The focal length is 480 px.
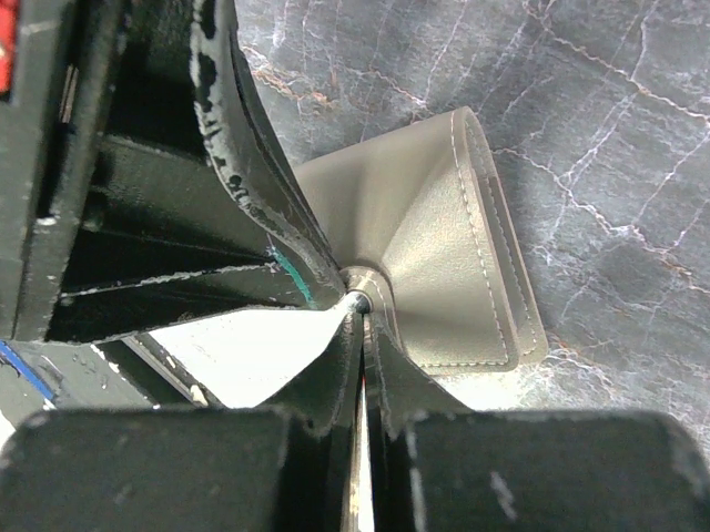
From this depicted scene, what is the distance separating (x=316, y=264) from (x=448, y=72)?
0.068 meters

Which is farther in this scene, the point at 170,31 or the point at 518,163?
the point at 518,163

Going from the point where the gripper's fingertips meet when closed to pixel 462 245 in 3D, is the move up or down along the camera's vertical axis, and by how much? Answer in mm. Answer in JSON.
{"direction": "up", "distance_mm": 23}

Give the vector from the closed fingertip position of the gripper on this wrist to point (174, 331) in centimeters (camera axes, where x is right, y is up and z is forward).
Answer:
(-8.7, -1.3, 7.5)

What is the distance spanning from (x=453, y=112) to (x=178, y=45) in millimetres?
80

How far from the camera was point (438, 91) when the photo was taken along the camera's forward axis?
0.459 ft

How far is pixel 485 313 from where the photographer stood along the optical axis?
0.132 m

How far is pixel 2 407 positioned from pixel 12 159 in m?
0.344

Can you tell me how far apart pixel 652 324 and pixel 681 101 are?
5.9 cm

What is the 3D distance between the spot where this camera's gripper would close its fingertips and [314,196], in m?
0.043

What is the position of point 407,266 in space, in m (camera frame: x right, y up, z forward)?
(0.015, 0.000, 0.140)

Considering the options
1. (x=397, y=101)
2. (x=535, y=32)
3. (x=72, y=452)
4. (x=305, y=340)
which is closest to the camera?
(x=72, y=452)

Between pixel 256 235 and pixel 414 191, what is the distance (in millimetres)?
48

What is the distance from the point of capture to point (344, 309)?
150 mm

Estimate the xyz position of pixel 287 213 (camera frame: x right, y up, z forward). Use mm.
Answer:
(-14, 11, 103)

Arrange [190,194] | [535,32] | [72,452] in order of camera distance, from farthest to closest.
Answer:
[535,32]
[190,194]
[72,452]

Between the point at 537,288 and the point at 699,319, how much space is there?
4.2cm

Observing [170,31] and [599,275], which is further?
[599,275]

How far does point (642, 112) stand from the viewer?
4.65 inches

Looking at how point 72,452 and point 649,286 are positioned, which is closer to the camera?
point 72,452

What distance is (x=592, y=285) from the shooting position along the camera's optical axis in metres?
0.134

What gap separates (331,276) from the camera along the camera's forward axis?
13.3cm

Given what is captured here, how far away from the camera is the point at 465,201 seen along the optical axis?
0.419 feet

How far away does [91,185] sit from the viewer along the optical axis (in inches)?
3.42

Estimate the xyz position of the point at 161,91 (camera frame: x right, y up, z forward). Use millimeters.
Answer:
(-28, 26, 71)

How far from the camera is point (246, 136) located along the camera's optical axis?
3.16 inches

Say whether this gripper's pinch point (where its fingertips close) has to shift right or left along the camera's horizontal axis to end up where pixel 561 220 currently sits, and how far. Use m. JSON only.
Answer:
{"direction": "right", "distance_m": 0.055}
